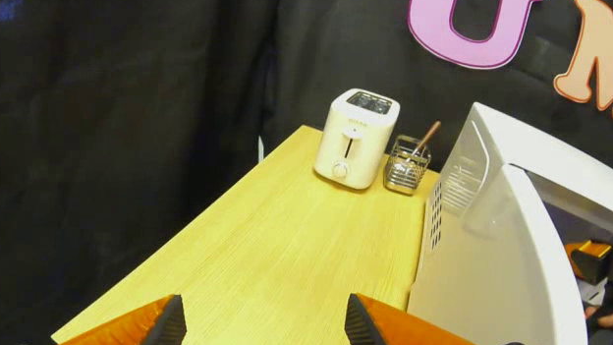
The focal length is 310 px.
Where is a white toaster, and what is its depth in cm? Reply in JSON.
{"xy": [357, 139], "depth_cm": 55.2}
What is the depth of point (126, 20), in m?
0.393
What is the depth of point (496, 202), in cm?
25.4
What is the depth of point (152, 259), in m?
0.372
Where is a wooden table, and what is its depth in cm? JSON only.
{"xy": [268, 275], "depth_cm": 39.0}
